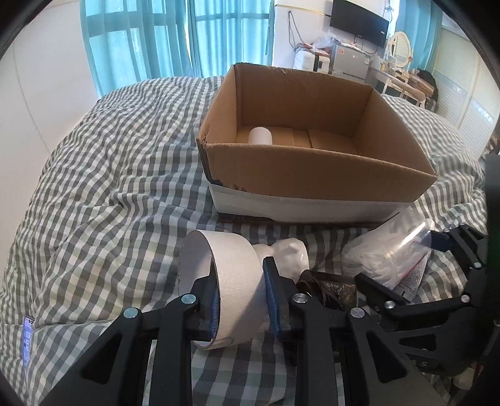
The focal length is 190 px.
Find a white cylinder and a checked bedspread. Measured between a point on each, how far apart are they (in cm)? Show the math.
White cylinder: at (260, 136), depth ≈ 23.1 cm
Checked bedspread: at (109, 174), depth ≈ 23.9 cm
Difference across the image ≈ 23.0 cm
Depth difference = 23.9 - 23.1 = 0.8 cm
Total distance = √(difference across the image² + depth difference²) = √(23.0² + 0.8²) = 23.0 cm
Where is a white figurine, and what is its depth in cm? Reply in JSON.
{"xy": [289, 251], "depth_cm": 15.2}
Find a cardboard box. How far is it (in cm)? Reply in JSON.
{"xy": [312, 174], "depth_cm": 12.5}
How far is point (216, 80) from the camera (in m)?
0.406
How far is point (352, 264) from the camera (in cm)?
15.1
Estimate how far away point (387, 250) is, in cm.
13.0
